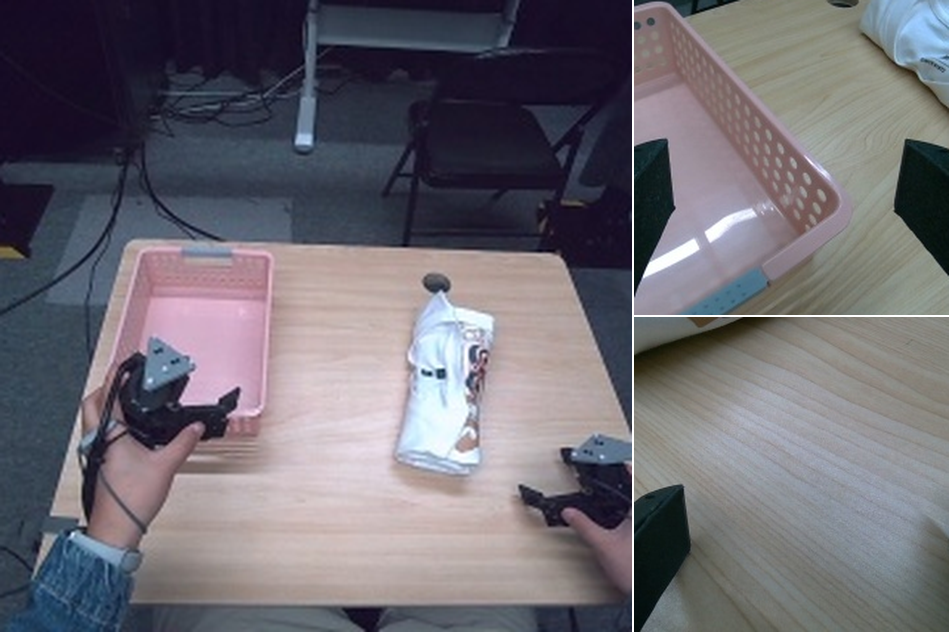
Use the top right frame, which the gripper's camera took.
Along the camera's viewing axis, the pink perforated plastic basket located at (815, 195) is 21.2 centimeters out.
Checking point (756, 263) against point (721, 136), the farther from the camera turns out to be point (721, 136).
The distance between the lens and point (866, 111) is 35.6 centimeters.
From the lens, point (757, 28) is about 44.4 centimeters away.
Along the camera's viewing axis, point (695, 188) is 27.7 centimeters out.
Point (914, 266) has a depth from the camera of 25.5 centimeters.
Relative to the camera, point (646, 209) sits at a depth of 8.1 centimeters.
